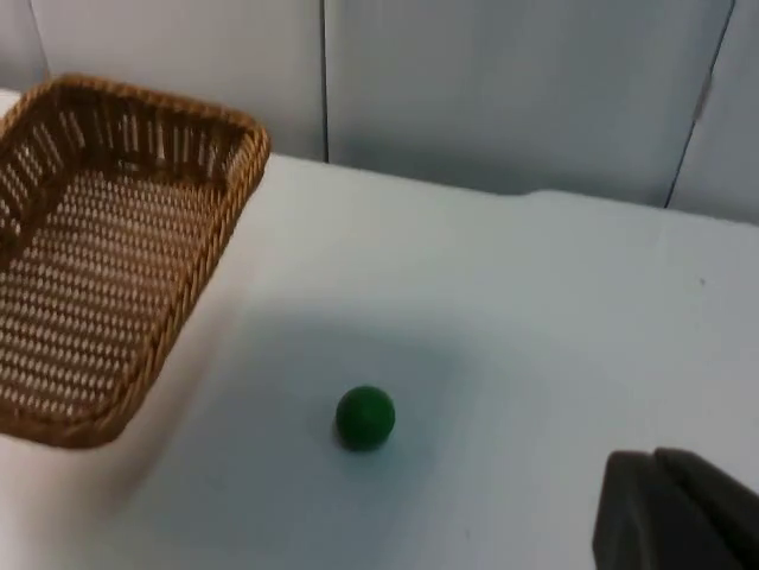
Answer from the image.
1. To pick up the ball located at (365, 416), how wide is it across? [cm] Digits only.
4.4
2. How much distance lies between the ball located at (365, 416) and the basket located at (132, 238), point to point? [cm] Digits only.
24.6
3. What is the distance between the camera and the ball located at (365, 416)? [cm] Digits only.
52.1
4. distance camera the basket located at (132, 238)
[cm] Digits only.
59.5
